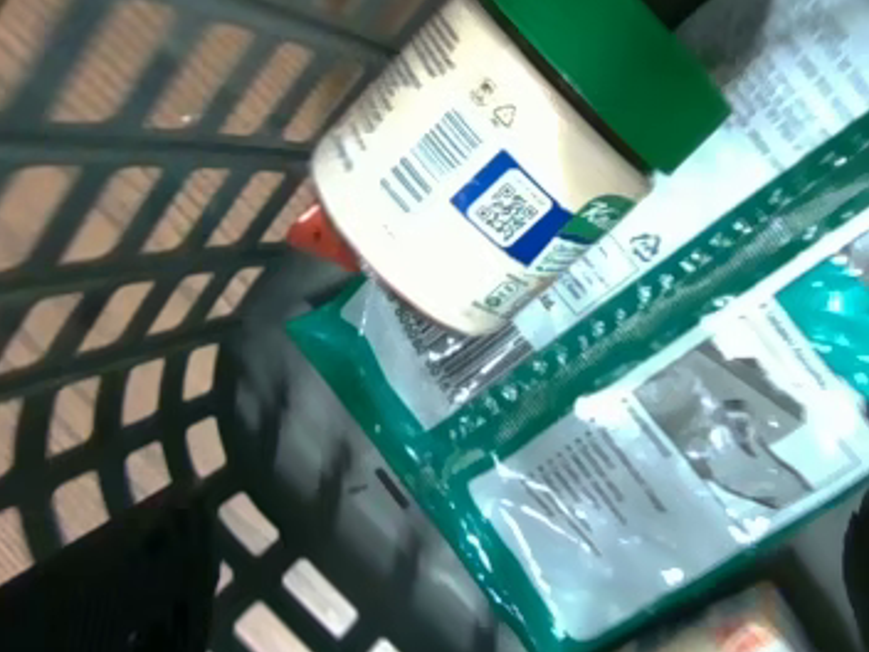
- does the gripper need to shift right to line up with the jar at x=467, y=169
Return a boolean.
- False
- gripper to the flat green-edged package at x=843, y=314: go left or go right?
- Looks like right.
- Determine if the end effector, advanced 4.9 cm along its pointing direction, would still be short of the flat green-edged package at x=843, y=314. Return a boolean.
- True
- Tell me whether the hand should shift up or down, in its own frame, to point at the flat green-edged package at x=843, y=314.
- Move the gripper down.
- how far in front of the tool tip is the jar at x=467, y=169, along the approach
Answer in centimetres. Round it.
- 9 cm more.
